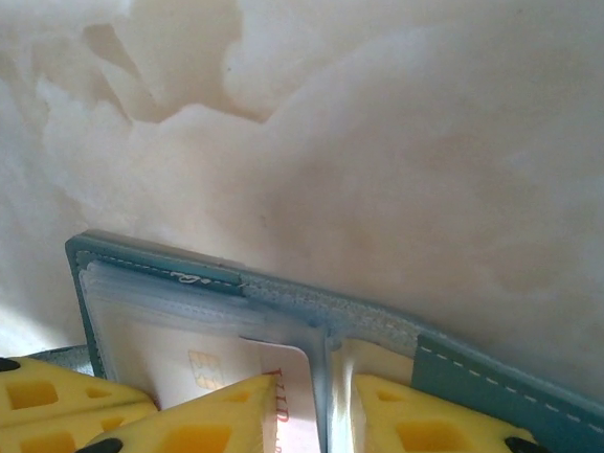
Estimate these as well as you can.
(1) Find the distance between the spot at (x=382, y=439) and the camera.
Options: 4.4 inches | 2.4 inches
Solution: 2.4 inches
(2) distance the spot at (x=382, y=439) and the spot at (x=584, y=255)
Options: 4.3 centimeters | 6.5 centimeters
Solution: 4.3 centimeters
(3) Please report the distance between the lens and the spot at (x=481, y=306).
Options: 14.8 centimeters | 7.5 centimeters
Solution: 7.5 centimeters
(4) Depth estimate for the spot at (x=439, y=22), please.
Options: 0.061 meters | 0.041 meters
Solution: 0.061 meters
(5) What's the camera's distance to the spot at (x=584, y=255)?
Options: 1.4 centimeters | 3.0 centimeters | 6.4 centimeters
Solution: 6.4 centimeters
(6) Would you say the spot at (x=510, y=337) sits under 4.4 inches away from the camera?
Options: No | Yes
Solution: Yes
